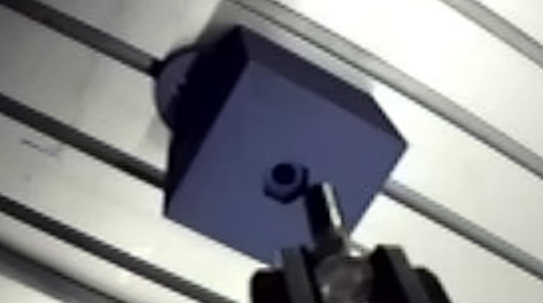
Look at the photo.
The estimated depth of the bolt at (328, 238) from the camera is 0.185 meters.
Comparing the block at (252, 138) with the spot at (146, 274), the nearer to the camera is the block at (252, 138).
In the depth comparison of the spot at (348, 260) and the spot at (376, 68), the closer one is the spot at (348, 260).
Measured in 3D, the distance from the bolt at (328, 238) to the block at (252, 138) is 0.120 meters.
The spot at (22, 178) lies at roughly 0.371 meters from the camera.
